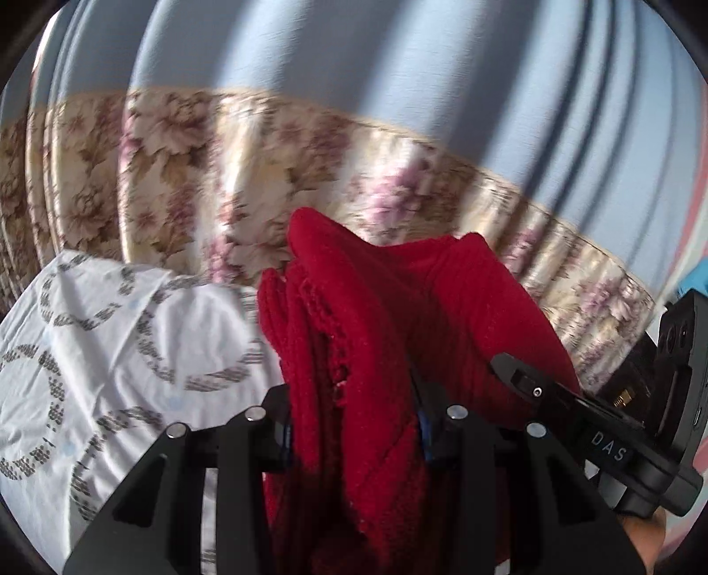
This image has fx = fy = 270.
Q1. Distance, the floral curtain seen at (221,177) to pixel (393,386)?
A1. 42.2cm

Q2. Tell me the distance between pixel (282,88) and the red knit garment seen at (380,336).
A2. 37.0cm

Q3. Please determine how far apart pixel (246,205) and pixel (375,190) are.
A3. 20.4cm

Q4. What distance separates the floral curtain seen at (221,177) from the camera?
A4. 37.1cm

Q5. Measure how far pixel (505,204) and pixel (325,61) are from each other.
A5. 37.9cm

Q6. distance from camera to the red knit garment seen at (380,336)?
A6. 9.8cm

